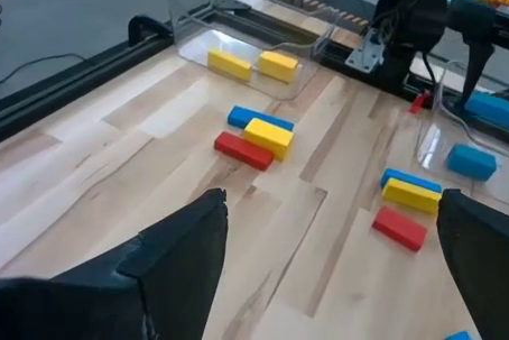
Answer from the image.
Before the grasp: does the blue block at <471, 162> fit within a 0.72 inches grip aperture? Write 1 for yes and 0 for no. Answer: 0
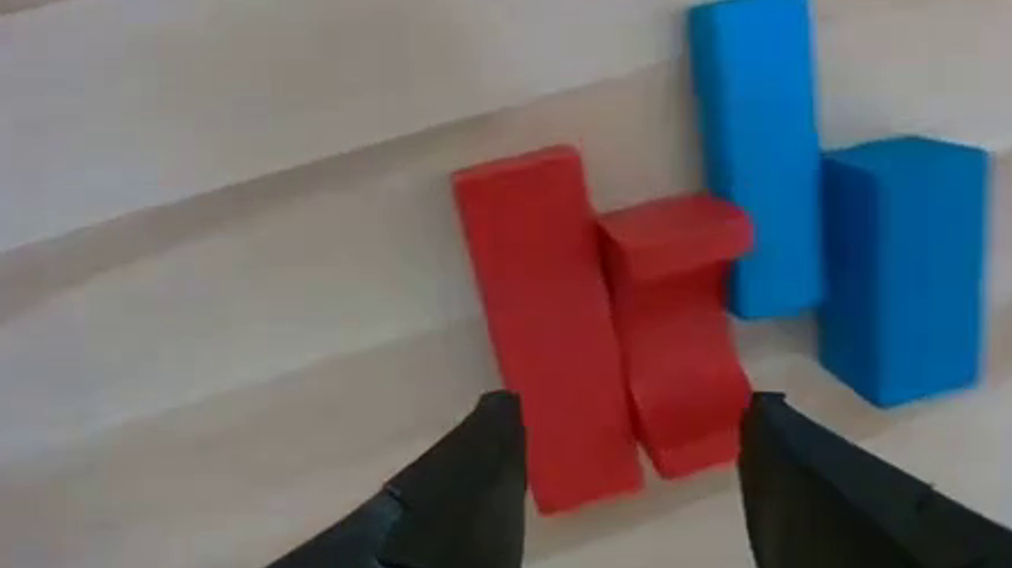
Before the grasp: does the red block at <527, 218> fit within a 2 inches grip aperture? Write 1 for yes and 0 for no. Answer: 1
